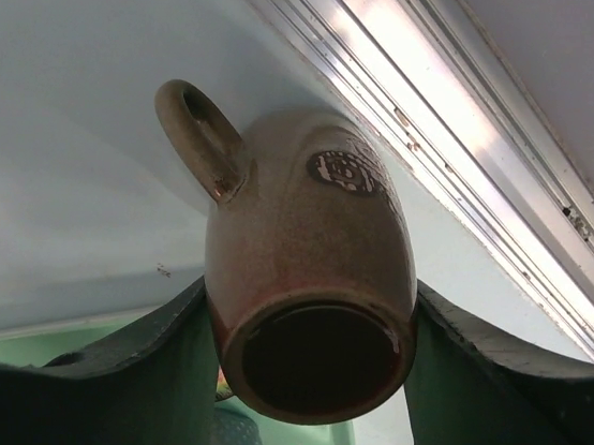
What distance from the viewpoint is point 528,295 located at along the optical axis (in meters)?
0.20

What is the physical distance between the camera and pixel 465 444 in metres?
0.07

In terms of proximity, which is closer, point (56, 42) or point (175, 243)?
point (56, 42)

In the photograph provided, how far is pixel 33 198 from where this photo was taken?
0.17 m

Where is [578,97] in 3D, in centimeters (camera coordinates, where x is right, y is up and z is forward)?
(13.4, 6.0, 19.4)

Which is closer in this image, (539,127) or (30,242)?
(30,242)

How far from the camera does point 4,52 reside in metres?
0.14

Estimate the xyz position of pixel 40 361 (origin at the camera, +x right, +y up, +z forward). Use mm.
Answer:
(-122, -67, 201)

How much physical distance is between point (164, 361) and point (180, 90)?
78mm

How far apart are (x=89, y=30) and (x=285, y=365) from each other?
12.3 cm

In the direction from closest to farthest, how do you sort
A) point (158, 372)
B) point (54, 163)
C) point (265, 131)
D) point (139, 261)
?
point (158, 372)
point (265, 131)
point (54, 163)
point (139, 261)

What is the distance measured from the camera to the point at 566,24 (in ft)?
0.58

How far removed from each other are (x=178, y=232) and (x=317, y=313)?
0.322 feet

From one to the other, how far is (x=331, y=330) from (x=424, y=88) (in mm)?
116

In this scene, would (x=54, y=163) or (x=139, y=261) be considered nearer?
(x=54, y=163)

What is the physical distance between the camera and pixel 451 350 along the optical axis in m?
0.08

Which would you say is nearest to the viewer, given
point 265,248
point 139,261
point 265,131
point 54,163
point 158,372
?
point 158,372

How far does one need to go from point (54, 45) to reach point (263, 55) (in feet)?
0.23

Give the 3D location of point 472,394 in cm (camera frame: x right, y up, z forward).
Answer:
(2.9, -2.8, 6.7)

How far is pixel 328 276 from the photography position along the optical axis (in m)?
0.09

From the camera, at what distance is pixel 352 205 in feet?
0.35

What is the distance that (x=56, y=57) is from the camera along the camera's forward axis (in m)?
0.14

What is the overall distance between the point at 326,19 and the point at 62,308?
164mm
